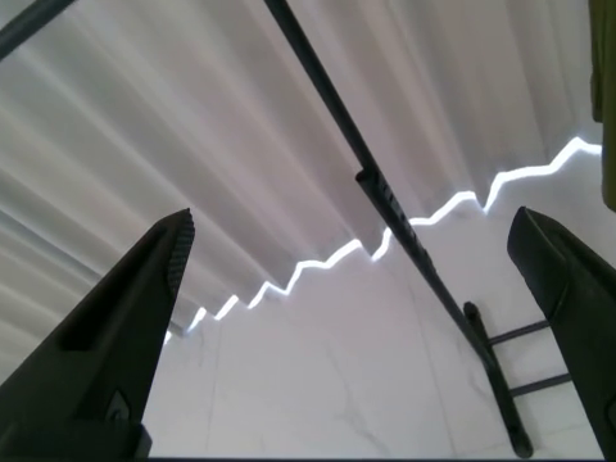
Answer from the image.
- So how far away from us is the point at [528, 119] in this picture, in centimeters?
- 122.0 centimeters.
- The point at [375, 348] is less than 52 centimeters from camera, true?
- No.
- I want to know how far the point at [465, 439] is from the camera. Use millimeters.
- 993 millimeters.
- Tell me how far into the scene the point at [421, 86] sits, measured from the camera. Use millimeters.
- 1146 millimeters.
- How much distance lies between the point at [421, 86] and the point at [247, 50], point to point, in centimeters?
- 48.1 centimeters.
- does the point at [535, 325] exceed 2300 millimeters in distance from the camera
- No.
